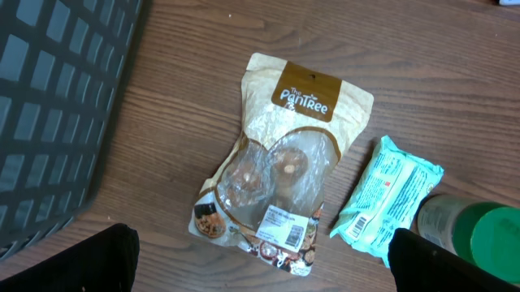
(1) How far in front of the tool tip does the beige snack pouch at [279, 154] sit along the approach axis, ignoring sideways offset?
Solution: Approximately 180 millimeters
(2) How far sideways must you move the gripper to be aligned with the beige snack pouch at [279, 154]?
Solution: 20 millimeters right
